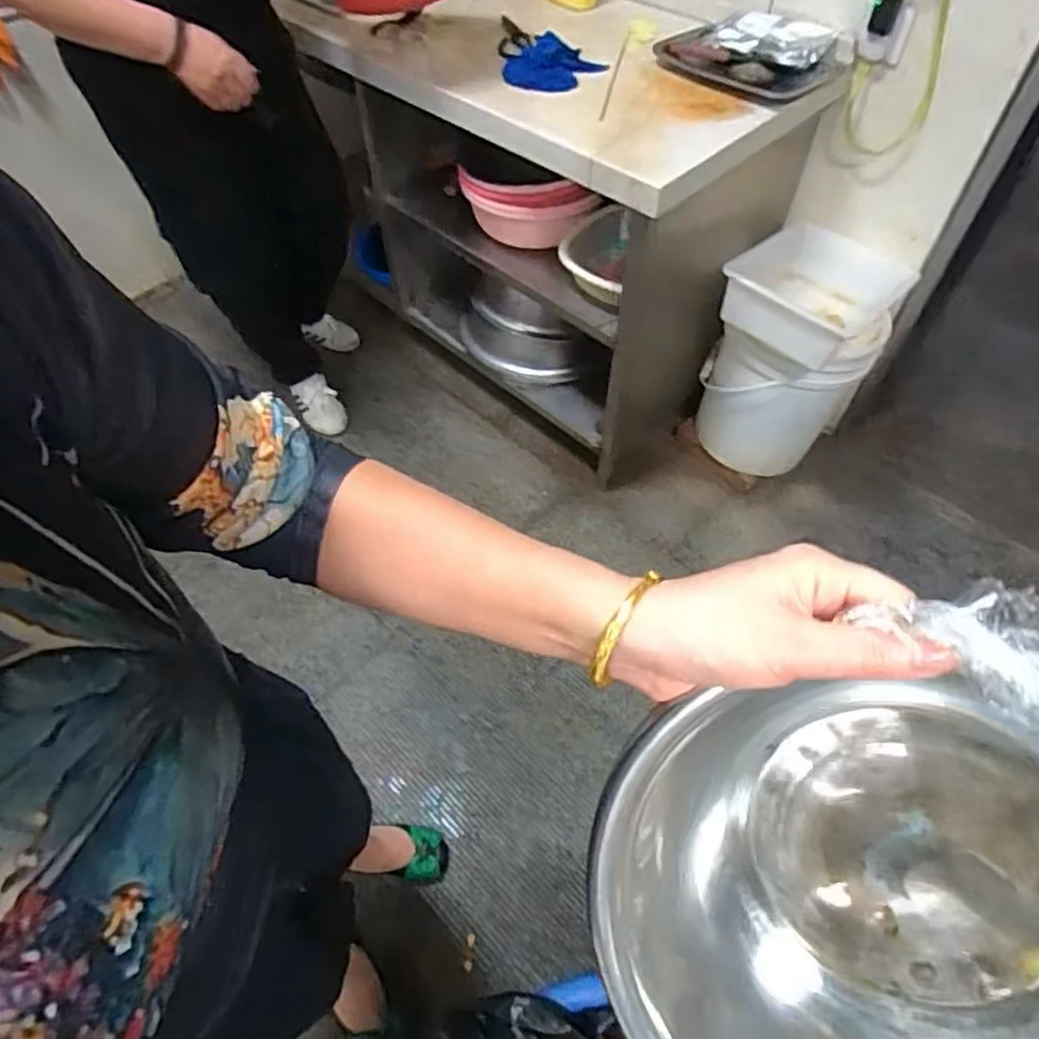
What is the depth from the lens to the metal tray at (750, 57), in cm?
122.4
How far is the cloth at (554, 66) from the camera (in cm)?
123.7
